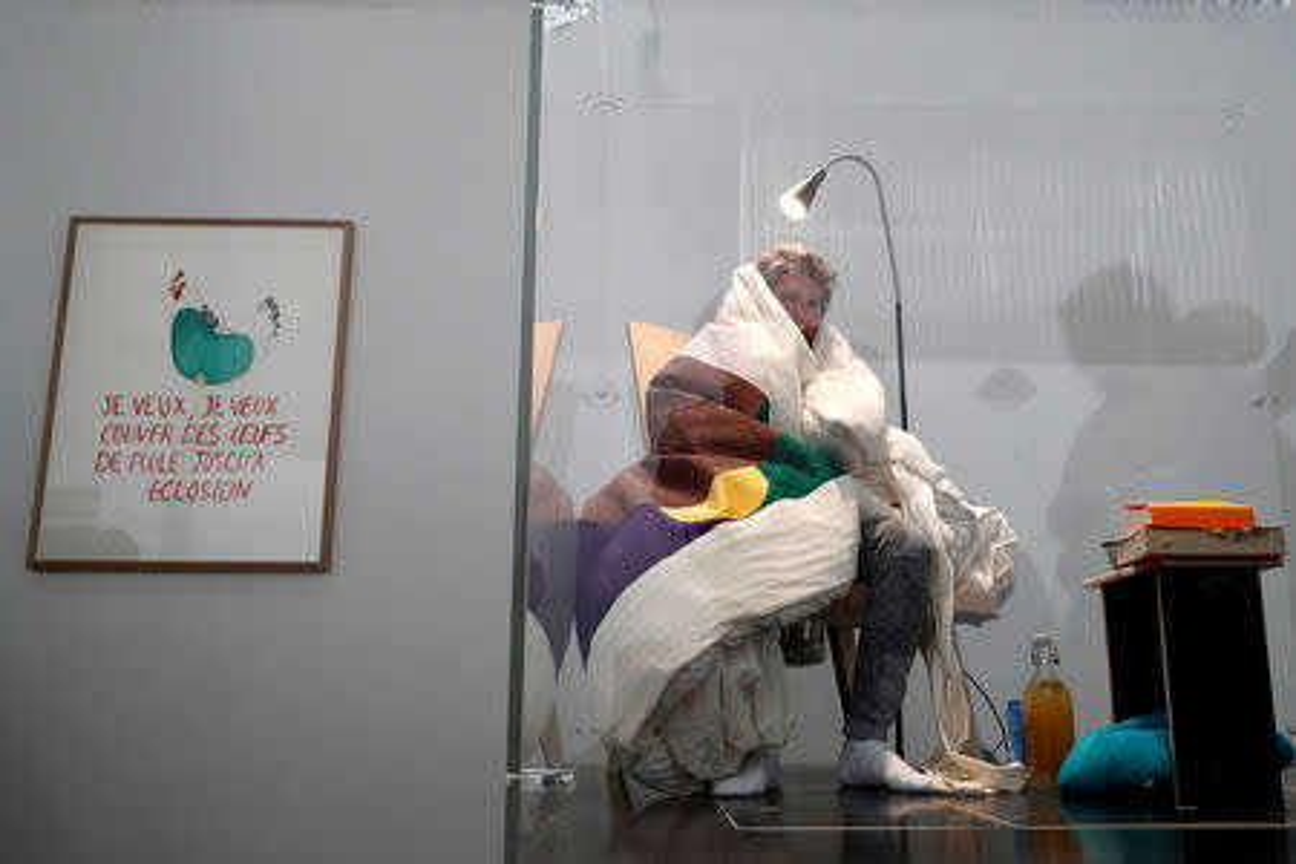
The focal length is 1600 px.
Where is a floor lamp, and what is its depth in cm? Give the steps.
Position in the image: (802, 211)
Edge pixels: (836, 159), (900, 753)
Apparent size = √((900 − 836)² + (753 − 159)²) = 597 px
Actual size ≈ 141.5 cm
Distance = focal length × actual size / apparent size = 1600 × 141.5 / 597 = 379.2 cm
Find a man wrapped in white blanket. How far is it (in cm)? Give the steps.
Position in the image: (885, 545)
Edge pixels: (781, 246), (954, 787)
Apparent size = √((954 − 781)² + (787 − 246)²) = 568 px
Actual size ≈ 130.8 cm
Distance = focal length × actual size / apparent size = 1600 × 130.8 / 568 = 368.5 cm
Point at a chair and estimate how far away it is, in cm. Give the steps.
Position in the image: (836, 612)
Edge pixels: (629, 324), (848, 707)
Apparent size = √((848 − 629)² + (707 − 324)²) = 441 px
Actual size ≈ 97.7 cm
Distance = focal length × actual size / apparent size = 1600 × 97.7 / 441 = 354.5 cm
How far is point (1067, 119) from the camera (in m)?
3.52
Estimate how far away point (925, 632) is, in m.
3.67
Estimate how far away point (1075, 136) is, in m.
3.53
